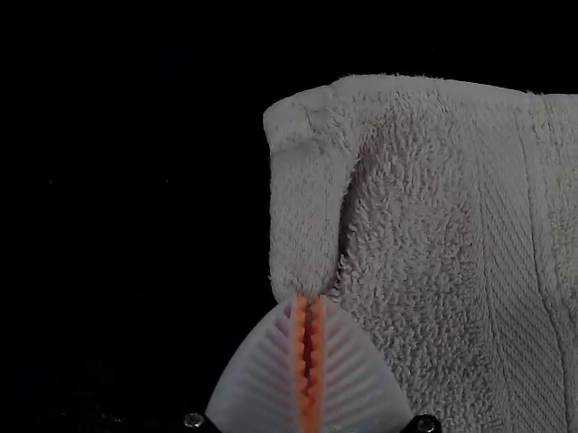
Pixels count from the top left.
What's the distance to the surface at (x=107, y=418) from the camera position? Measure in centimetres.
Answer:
10.7 cm
